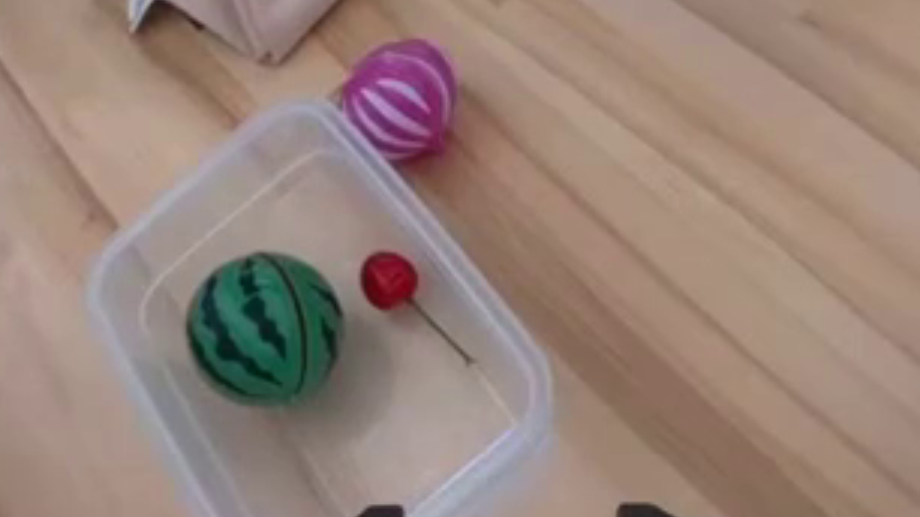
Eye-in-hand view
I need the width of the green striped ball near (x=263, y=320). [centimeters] 5.8
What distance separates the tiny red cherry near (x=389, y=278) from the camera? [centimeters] 40.5
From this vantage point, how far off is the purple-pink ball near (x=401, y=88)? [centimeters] 40.3
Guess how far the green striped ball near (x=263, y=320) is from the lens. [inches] 14.4
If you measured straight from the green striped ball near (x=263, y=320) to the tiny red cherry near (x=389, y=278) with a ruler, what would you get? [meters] 0.063
